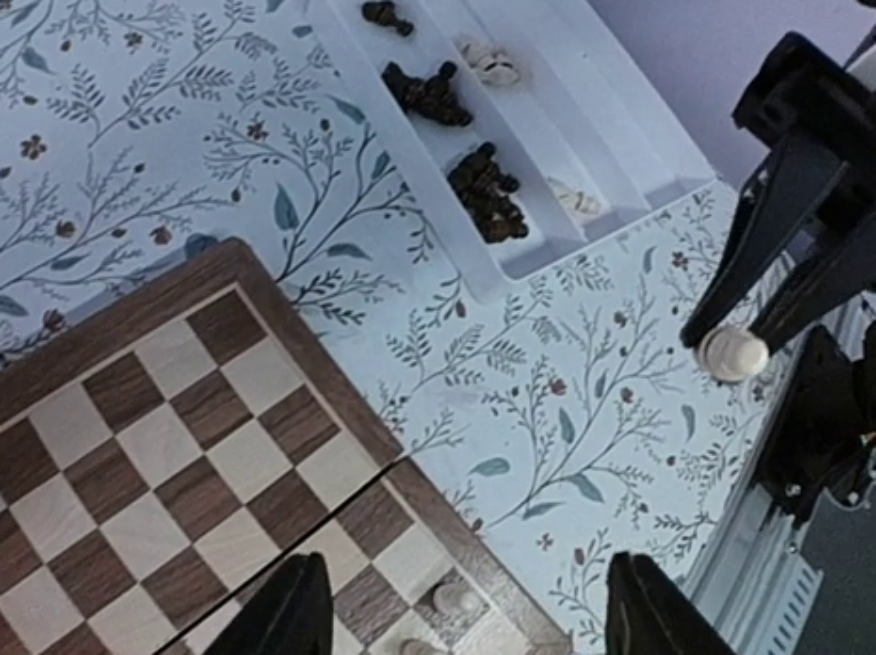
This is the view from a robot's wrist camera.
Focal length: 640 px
Give the lateral move that would center the gripper on the white tray near column 588, row 123. Measure in cm. A rough figure will do. Spell it out.
Answer:
right: nine centimetres
How far past the fingertips, in the pointing direction, is the white tray near column 588, row 123 (cm)? A rough figure will do. Spell it out.
Answer:
forty-two centimetres
